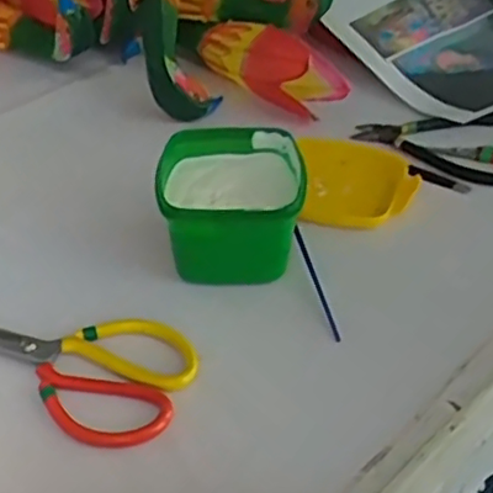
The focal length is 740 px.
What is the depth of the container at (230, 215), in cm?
58.4
